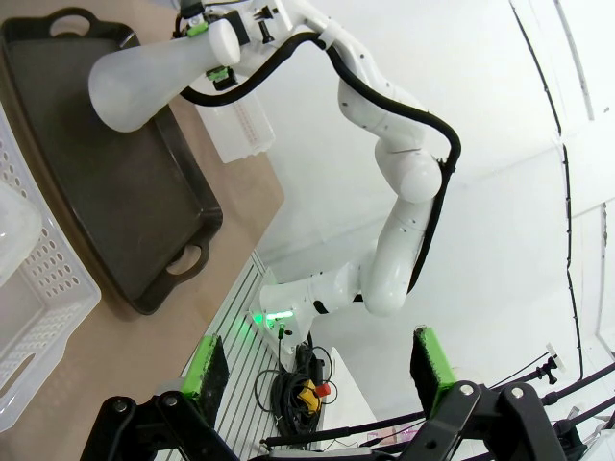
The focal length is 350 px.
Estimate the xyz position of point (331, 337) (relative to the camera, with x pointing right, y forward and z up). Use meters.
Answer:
(0.141, 1.977, -0.599)

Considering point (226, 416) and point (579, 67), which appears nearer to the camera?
point (226, 416)

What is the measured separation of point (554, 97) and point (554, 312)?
126.5 centimetres

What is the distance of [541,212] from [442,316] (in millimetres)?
790

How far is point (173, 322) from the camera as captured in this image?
418mm

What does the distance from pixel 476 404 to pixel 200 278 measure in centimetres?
47.3

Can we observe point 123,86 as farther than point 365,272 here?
No

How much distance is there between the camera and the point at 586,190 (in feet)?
4.610

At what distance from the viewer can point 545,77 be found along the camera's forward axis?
1.218 metres

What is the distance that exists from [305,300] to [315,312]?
0.171ft

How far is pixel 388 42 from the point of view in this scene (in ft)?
4.246

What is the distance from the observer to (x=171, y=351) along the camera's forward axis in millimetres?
394

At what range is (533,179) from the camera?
1432mm

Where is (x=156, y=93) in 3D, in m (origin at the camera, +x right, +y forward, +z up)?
(-0.167, 0.342, 0.157)

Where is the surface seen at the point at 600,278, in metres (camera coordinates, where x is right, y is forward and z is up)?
(1.827, 1.615, -0.269)

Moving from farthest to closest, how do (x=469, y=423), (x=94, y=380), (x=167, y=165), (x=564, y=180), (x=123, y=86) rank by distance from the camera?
(x=564, y=180) → (x=167, y=165) → (x=123, y=86) → (x=94, y=380) → (x=469, y=423)

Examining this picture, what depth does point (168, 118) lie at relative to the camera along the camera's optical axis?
523 millimetres

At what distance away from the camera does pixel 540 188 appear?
144.3 cm

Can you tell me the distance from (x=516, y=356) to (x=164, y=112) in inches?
91.17

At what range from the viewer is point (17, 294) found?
0.227m

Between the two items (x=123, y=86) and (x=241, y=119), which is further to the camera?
(x=241, y=119)

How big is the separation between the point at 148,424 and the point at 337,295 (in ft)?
2.817

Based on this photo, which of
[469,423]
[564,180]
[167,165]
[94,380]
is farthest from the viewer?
[564,180]
